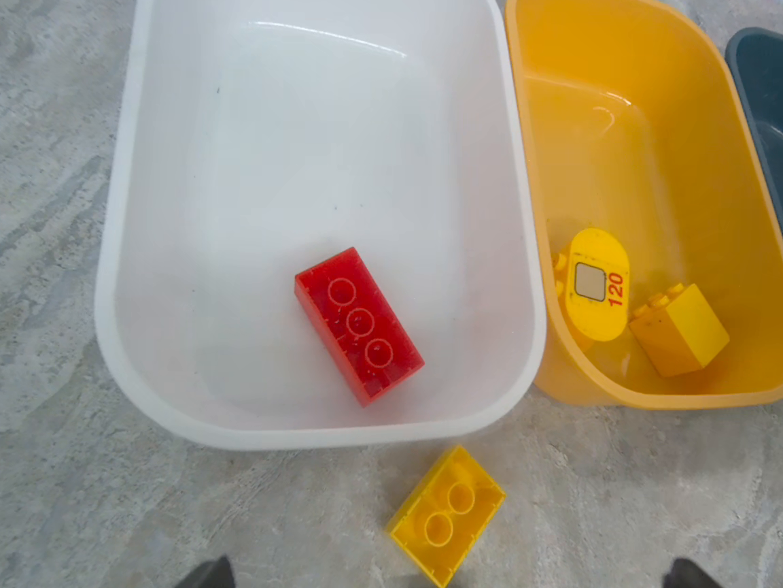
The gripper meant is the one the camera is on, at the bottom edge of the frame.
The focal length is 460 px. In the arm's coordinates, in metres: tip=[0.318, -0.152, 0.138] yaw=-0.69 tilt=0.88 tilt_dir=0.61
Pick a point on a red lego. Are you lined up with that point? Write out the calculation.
Red lego: at (359, 330)
Where the gripper would land if lowered straight down: (356, 546)
Offset right in the image ≈ -0.006 m
Offset up in the image ≈ 0.089 m
Image right, in the arm's axes = (cos(yaw), sin(yaw)) = (cos(-0.69), sin(-0.69)) = (0.771, -0.637)
Image up, in the arm's axes = (-sin(yaw), cos(yaw)) = (0.637, 0.771)
Move = offset right · image right + offset up · image up = -0.006 · (0.771, -0.637) + 0.089 · (0.637, 0.771) = (0.052, 0.072) m
New position = tip + move = (0.318, -0.152) + (0.052, 0.072) = (0.370, -0.080) m
Distance to move = √(0.052² + 0.072²) = 0.089 m
Lined up (within 0.02 m)? 0.089 ≥ 0.02, so no
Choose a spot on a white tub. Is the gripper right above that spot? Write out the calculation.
White tub: at (319, 128)
Where the gripper would land if lowered straight down: (356, 546)
Offset right in the image ≈ -0.035 m
Offset up in the image ≈ 0.202 m
Image right, in the arm's axes = (cos(yaw), sin(yaw)) = (cos(-0.69), sin(-0.69)) = (0.771, -0.637)
Image up, in the arm's axes = (-sin(yaw), cos(yaw)) = (0.637, 0.771)
Move = offset right · image right + offset up · image up = -0.035 · (0.771, -0.637) + 0.202 · (0.637, 0.771) = (0.102, 0.178) m
New position = tip + move = (0.318, -0.152) + (0.102, 0.178) = (0.420, 0.026) m
Distance to move = √(0.102² + 0.178²) = 0.205 m
Lined up (within 0.02 m)? 0.205 ≥ 0.02, so no
